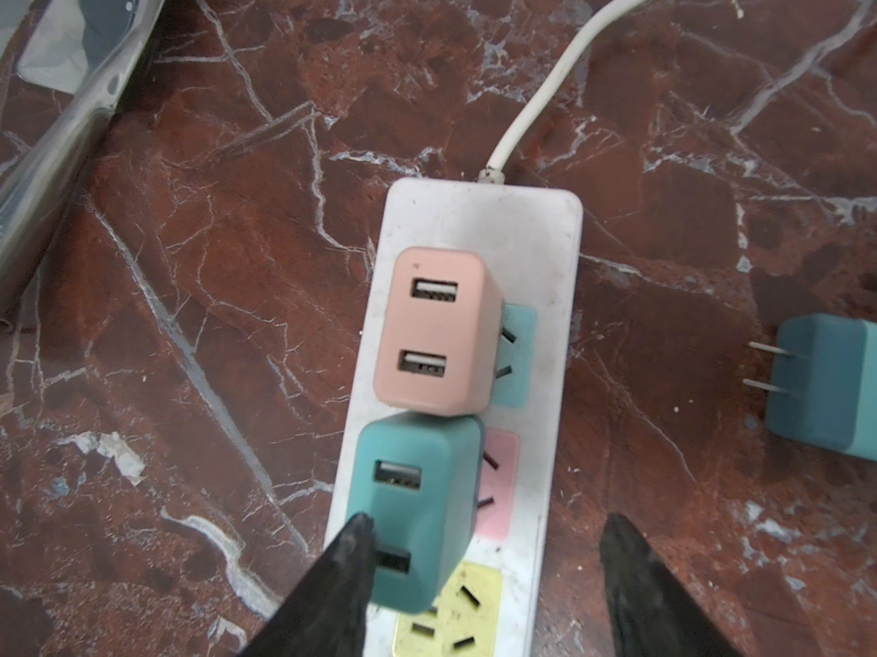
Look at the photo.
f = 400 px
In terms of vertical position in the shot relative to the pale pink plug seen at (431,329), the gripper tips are further down.
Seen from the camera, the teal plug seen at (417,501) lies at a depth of 3.8in.
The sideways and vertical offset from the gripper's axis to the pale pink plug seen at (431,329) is 0.6in to the left and 1.4in up.
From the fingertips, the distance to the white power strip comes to 3.7in.
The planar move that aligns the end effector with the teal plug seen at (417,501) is 0.7in to the left and 0.2in up.
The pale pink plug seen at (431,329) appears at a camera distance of 4.1in.
